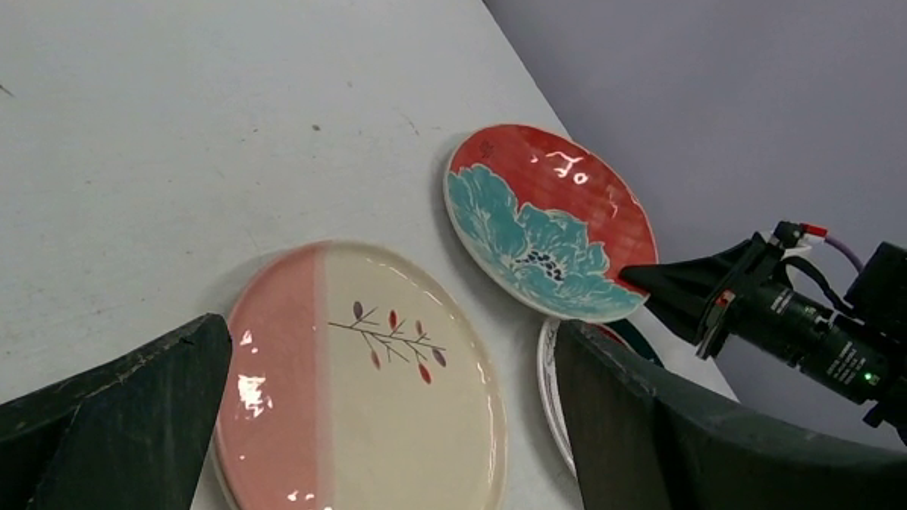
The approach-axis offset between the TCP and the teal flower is 27.8 centimetres.
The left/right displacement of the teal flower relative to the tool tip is 12.1 centimetres to the right.
